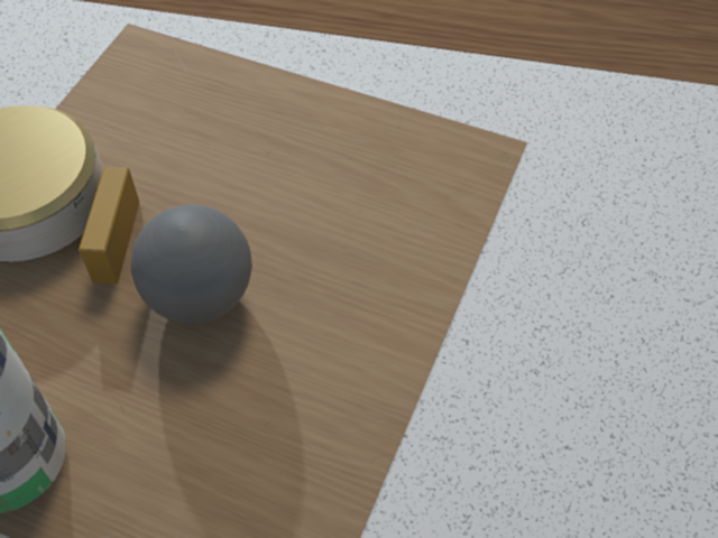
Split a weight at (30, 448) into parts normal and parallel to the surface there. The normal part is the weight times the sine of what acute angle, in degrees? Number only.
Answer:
0
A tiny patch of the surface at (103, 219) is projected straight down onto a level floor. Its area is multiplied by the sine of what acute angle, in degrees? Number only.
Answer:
90
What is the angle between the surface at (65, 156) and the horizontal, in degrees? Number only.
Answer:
0
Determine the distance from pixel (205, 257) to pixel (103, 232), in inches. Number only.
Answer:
3
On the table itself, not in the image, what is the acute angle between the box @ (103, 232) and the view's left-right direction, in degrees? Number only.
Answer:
86
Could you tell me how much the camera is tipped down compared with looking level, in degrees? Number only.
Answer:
55
